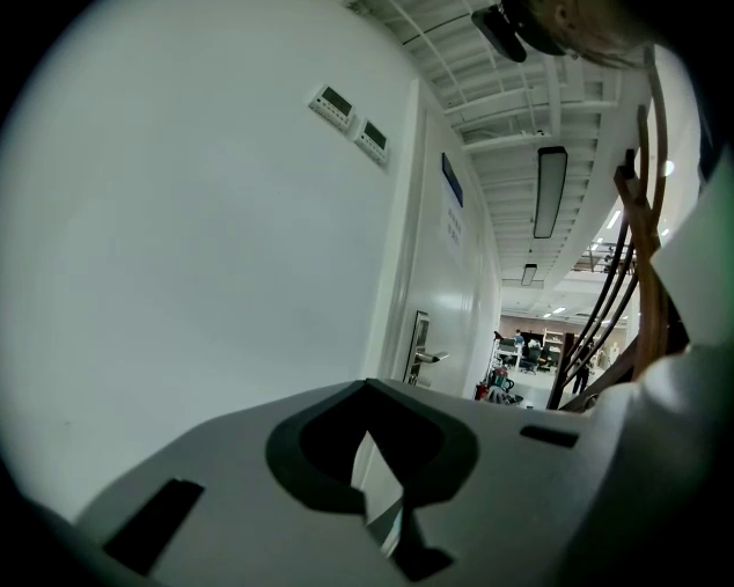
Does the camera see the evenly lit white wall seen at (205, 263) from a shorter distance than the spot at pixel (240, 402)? yes
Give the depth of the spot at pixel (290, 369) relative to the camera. 229 mm
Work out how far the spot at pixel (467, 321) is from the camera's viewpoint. 941 mm
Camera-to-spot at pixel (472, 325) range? 1094 mm
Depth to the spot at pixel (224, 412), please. 159 mm
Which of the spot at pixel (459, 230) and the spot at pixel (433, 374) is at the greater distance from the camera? the spot at pixel (459, 230)
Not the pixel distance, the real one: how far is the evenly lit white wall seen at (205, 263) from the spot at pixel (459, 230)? 880 mm
